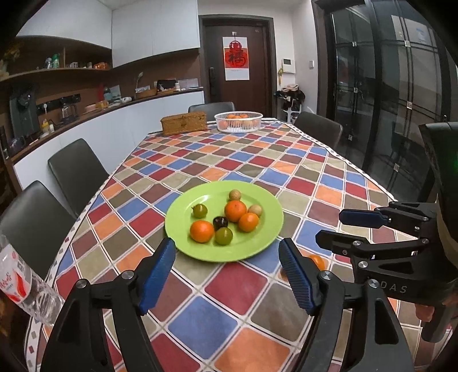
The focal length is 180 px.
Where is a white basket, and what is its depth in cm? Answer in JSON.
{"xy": [238, 121], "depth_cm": 79.2}
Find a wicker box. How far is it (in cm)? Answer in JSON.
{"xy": [184, 123], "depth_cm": 89.1}
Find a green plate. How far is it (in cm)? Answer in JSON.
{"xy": [258, 246], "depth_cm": 25.6}
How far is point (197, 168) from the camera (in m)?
0.53
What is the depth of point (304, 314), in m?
0.17
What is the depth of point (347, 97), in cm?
127.4
